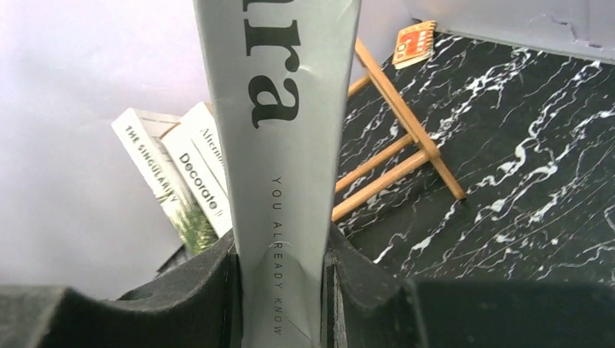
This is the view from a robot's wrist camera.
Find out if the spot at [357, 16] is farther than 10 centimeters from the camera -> no
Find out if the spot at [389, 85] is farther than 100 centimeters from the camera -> no
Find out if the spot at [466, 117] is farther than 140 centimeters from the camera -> no
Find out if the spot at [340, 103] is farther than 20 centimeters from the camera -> no
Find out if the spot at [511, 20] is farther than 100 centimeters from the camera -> no
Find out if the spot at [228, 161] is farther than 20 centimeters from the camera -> no
